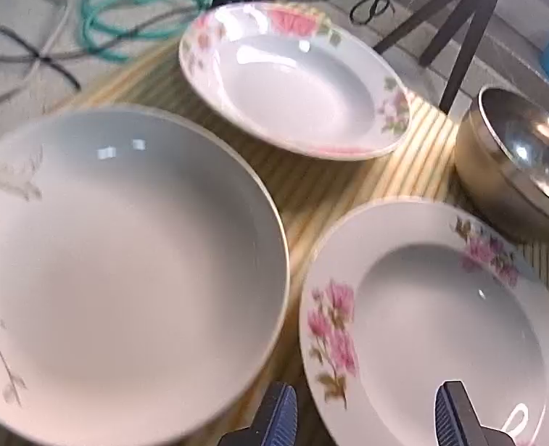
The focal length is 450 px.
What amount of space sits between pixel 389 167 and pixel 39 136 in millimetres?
246

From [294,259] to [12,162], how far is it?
0.576ft

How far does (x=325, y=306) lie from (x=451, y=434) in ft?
0.43

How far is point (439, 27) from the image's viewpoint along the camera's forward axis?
515 millimetres

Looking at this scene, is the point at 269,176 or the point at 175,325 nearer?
the point at 175,325

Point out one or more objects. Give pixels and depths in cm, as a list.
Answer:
- pink-flowered plate (443, 349): 24.5 cm

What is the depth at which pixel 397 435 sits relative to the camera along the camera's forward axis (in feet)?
0.64

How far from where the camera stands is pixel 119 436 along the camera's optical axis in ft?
0.48

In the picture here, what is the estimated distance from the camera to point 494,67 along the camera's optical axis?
50.8cm

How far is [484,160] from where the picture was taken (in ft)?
0.97

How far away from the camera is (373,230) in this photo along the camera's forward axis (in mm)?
260

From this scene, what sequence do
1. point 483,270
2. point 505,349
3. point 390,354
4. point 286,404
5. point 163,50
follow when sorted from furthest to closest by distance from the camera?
1. point 163,50
2. point 483,270
3. point 505,349
4. point 390,354
5. point 286,404

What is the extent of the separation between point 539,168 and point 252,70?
267mm

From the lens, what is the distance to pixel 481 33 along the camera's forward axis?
0.42 meters

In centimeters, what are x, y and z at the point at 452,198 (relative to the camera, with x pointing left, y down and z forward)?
(-14.1, -2.2, 33.9)

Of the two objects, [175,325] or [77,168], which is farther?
[77,168]

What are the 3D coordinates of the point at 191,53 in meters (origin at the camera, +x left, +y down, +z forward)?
(0.061, -0.118, 0.294)

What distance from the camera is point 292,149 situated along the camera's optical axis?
279mm
